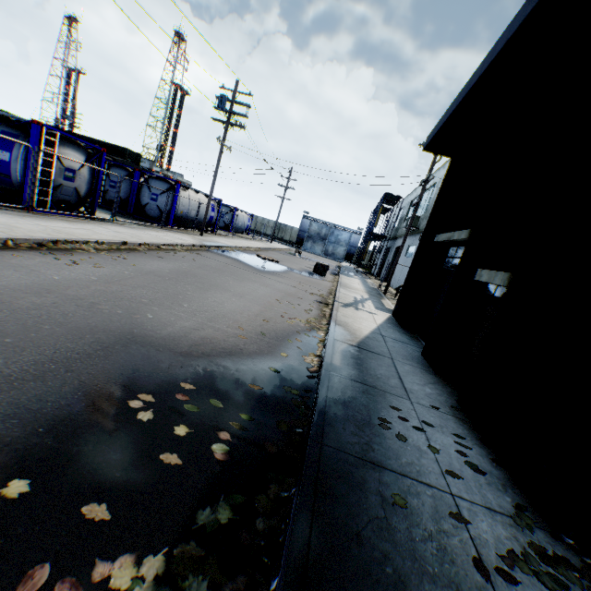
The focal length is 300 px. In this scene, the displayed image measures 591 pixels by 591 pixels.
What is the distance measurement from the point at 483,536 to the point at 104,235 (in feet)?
39.8

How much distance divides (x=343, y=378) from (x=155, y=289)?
4785 millimetres

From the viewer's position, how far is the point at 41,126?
9.96 m

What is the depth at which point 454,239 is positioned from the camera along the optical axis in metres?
7.86

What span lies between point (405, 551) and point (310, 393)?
7.62 feet

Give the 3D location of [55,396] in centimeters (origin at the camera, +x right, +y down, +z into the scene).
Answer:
(-231, 97, 285)

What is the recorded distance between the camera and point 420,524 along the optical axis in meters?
2.42

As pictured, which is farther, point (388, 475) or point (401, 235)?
point (401, 235)

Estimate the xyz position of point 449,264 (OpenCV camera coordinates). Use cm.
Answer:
(474, -95, 912)

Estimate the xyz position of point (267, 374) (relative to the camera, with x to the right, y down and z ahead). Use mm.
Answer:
(-433, 1213, 4539)

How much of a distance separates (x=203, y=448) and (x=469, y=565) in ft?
7.57

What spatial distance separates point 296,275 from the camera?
665 inches

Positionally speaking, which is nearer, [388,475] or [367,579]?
[367,579]

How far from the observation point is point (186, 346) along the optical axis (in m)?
4.61

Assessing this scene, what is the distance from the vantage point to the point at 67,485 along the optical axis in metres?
2.09

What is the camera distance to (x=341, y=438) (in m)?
3.22

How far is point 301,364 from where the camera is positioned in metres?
5.28

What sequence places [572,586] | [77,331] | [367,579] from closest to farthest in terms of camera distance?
1. [367,579]
2. [572,586]
3. [77,331]

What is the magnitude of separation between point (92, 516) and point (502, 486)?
390 cm

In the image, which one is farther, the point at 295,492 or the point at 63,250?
the point at 63,250

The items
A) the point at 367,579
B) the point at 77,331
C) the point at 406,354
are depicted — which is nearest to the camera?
the point at 367,579

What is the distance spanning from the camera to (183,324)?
541 centimetres

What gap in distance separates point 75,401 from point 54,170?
11.8m
